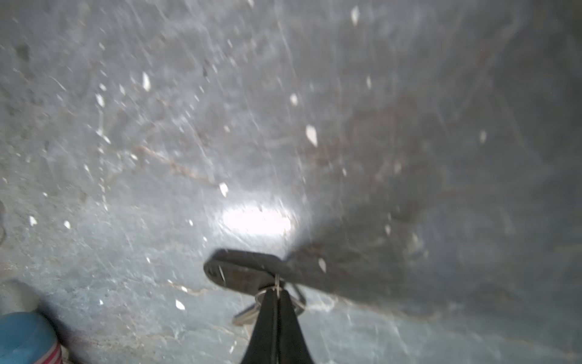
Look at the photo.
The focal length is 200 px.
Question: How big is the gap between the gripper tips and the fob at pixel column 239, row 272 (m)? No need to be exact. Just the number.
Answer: 0.03

